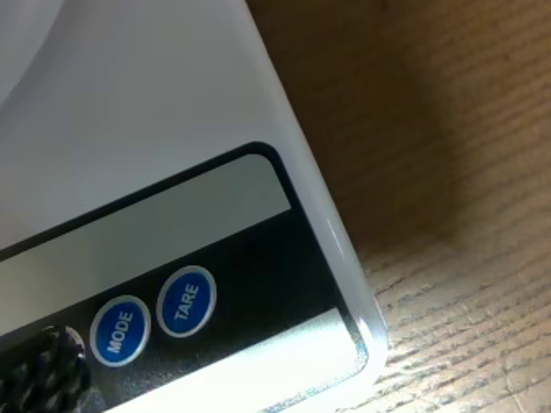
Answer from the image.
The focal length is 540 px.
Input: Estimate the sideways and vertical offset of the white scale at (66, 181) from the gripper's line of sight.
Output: left: 4.9cm, up: 2.9cm
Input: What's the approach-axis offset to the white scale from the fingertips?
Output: 1.7cm
